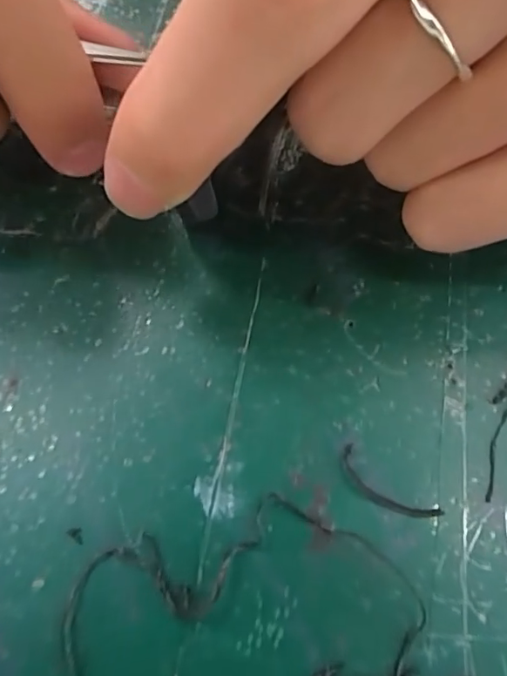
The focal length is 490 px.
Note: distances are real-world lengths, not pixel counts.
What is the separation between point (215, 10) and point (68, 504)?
0.083 metres

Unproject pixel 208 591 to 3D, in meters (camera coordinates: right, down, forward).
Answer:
(-0.007, 0.042, 0.084)

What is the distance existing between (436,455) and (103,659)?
0.064 meters

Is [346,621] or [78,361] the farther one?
[78,361]

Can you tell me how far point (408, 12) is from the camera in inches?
2.42

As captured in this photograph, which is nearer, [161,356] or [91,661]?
[91,661]

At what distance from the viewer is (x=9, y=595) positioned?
0.287 feet

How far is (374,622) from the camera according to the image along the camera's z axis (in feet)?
0.258

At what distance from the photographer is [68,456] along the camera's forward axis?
9.6 cm

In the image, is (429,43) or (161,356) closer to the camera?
(429,43)

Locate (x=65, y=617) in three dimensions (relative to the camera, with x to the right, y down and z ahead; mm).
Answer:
(-30, 45, 85)

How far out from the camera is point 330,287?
0.104 m

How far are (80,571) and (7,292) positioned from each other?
60mm

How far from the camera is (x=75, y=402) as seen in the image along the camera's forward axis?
100 mm

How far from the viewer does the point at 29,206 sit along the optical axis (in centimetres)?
12.0

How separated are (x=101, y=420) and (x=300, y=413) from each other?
1.51 inches

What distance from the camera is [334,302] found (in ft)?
0.337

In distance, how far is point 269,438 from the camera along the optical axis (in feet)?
0.307

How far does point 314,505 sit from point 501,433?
37 millimetres

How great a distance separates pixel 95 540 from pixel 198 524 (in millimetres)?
18

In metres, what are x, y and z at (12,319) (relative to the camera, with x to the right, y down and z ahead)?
(-0.050, -0.004, 0.109)
